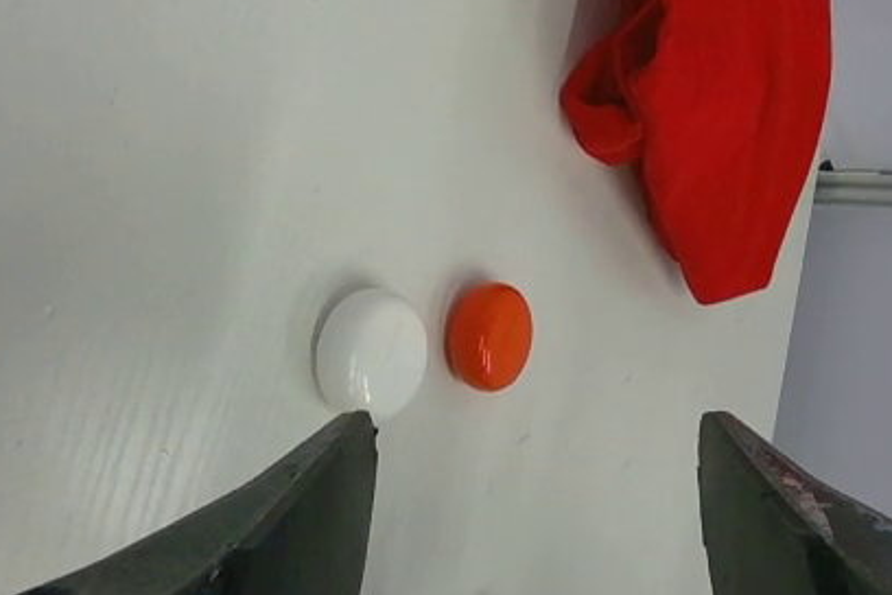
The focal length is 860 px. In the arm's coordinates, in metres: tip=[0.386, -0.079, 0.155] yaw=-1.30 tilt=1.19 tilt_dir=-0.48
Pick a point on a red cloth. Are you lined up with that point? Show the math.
Red cloth: pixel (705, 90)
Going straight down, the gripper lands at: (55, 353)
Error right in the picture ≈ 0.301 m
Error up in the picture ≈ 0.094 m
Picture right, in the arm's axes = (cos(yaw), sin(yaw)) = (cos(-1.30), sin(-1.30)) = (0.267, -0.964)
Picture up, in the arm's axes = (-sin(yaw), cos(yaw)) = (0.964, 0.267)
Move = error right * picture right + error up * picture up = 0.301 * (0.267, -0.964) + 0.094 * (0.964, 0.267) = (0.171, -0.265) m
Target = tip + move = (0.386, -0.079) + (0.171, -0.265) = (0.557, -0.344) m
Distance to move = sqrt(0.171^2 + (-0.265)^2) = 0.315 m
Lined up (within 0.02 m)? 0.315 >= 0.02, so no
